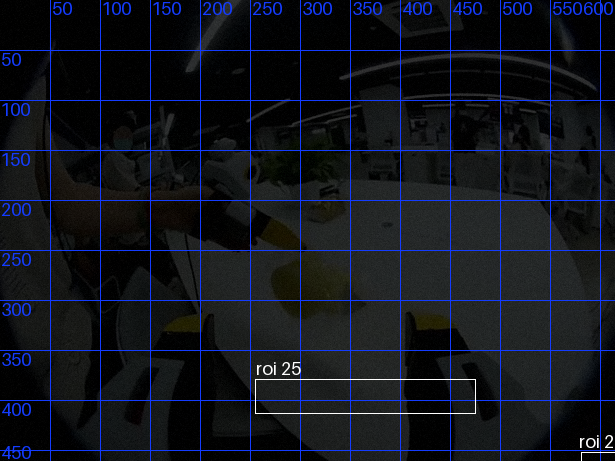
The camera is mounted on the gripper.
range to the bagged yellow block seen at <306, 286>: 21.5 centimeters
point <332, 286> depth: 22.0 centimeters
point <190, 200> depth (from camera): 23.4 centimeters
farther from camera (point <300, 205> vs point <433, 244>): Point <300, 205>
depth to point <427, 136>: 440.4 centimeters
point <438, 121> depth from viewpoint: 423.9 centimeters
